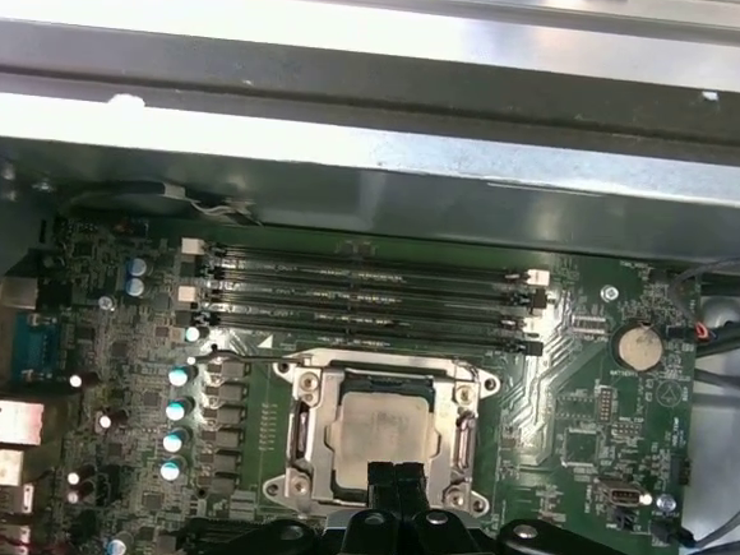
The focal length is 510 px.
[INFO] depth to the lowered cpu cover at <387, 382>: 22 centimetres.
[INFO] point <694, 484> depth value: 25 centimetres.
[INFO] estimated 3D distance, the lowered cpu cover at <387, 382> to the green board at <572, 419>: 9 centimetres.
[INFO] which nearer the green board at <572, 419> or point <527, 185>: Point <527, 185>.
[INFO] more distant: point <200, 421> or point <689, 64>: Point <689, 64>.
